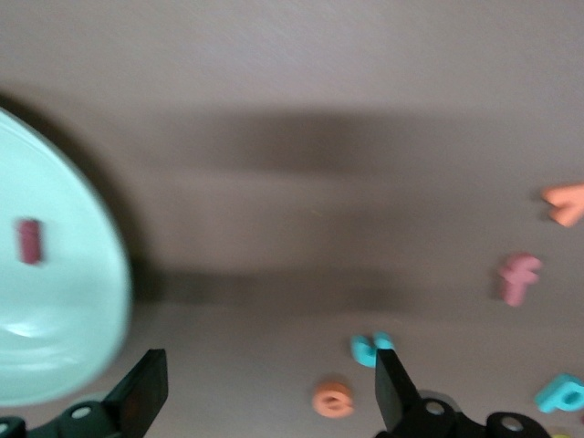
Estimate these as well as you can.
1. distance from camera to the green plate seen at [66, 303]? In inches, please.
roughly 8 inches
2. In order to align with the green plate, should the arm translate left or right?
left
